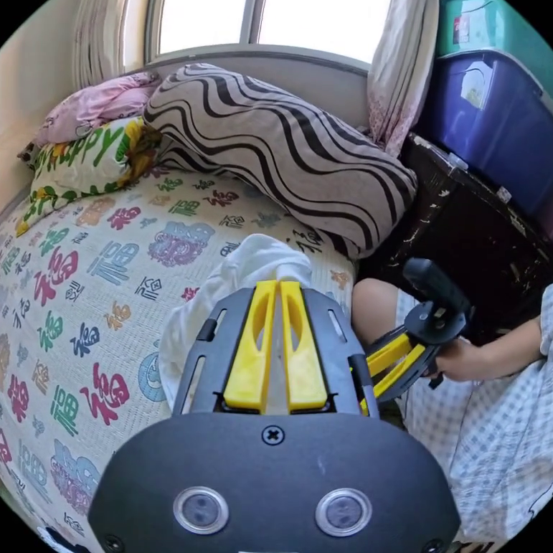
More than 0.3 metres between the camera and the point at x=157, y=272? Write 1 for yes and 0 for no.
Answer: 1
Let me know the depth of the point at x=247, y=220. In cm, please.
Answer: 68.1
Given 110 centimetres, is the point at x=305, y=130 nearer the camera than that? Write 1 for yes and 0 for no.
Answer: 1
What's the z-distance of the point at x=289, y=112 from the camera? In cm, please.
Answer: 50.1
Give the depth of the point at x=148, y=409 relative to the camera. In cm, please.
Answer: 30.7
